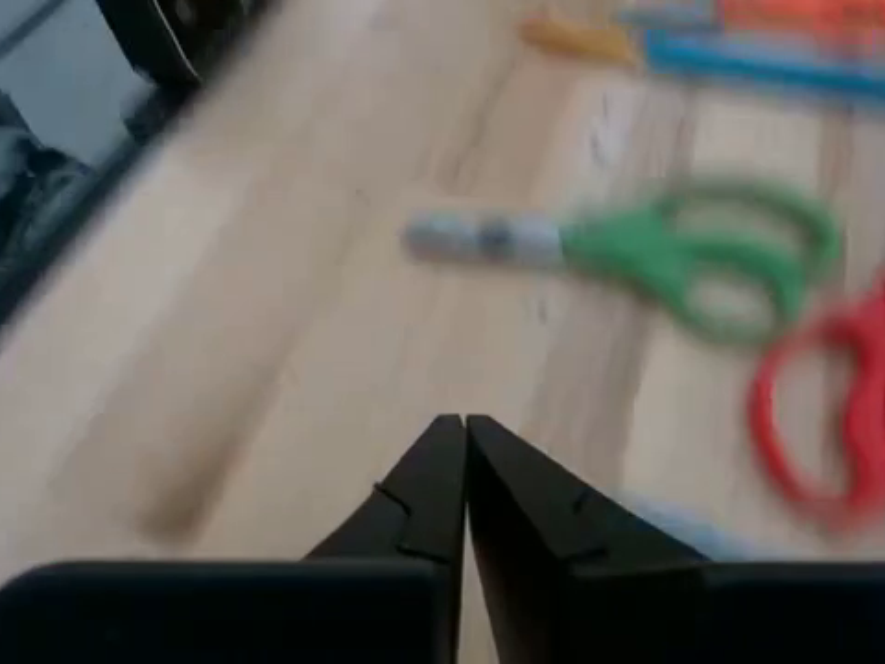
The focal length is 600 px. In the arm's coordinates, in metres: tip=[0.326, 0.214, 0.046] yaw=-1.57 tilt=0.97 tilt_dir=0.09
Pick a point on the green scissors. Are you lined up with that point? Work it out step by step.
Green scissors: at (627, 242)
Where the gripper would land if lowered vertically: (469, 508)
Offset right in the picture ≈ 0.049 m
Offset up in the picture ≈ 0.072 m
Picture right, in the arm's axes = (cos(yaw), sin(yaw)) = (cos(-1.57), sin(-1.57)) = (0.001, -1.000)
Picture up, in the arm's axes = (-sin(yaw), cos(yaw)) = (1.000, 0.001)
Move = offset right × picture right + offset up × picture up = 0.049 × (0.001, -1.000) + 0.072 × (1.000, 0.001) = (0.072, -0.049) m
Goal = tip + move = (0.326, 0.214) + (0.072, -0.049) = (0.398, 0.165) m
Distance to move = √(0.072² + (-0.049)²) = 0.087 m
Lined up (within 0.02 m)? 0.087 ≥ 0.02, so no
